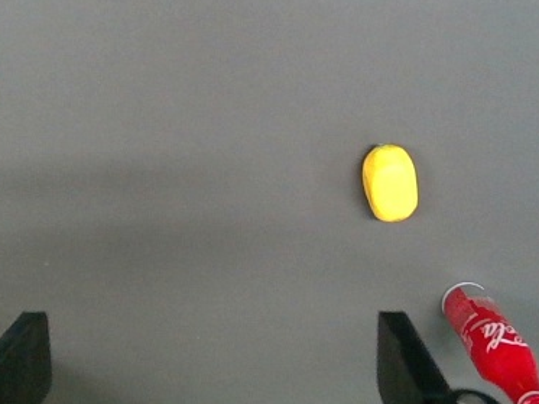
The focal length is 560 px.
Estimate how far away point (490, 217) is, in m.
0.60
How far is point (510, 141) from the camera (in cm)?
57.9
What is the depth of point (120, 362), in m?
0.64
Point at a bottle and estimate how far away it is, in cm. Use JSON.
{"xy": [500, 354], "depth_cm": 49.5}
